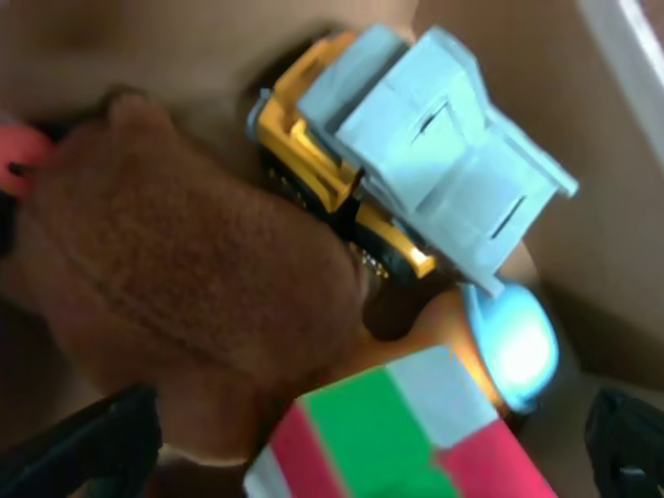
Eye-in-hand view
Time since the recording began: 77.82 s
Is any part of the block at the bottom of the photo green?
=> Yes, part is green.
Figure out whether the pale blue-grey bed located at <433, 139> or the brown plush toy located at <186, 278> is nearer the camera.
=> brown plush toy
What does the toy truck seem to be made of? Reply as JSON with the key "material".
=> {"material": "plastic"}
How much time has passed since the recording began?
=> 77.82 s
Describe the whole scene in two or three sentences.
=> Several toys lie close together on a brownish surface, including a fuzzy brown object on the left and a yellow and pale grey toy truck near the top. A block with green, white and pinkish-red patches is at the bottom, next to something orange with a rounded light blue end. Dark gripper tips show at the lower left and right edges.
